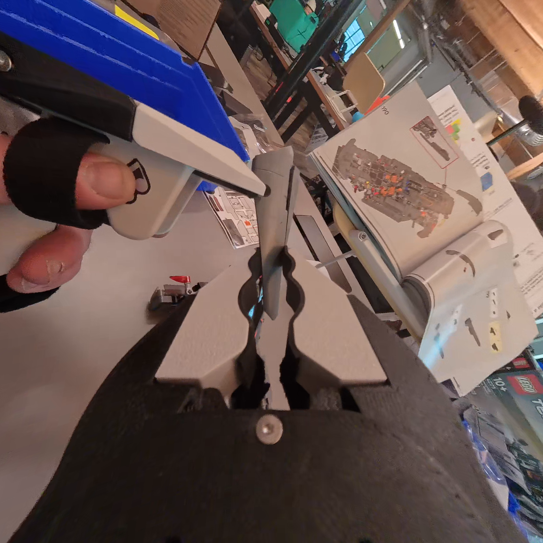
- Find the distance between the grey tabletop at pixel (73, 338) and the camera. I need it in cm. A rough figure will do.
- about 22 cm
- Measure how far the open instruction book at pixel (411, 191) and the partly built lego model at pixel (173, 289) are from each other. I need it in cm. A rough figure will do.
- about 37 cm
- the depth at the sticker sheet at pixel (235, 217)? I need it in cm. A rough figure will do.
- about 45 cm
- Farther one, the point at (282, 29) or the partly built lego model at pixel (173, 289)?
- the point at (282, 29)
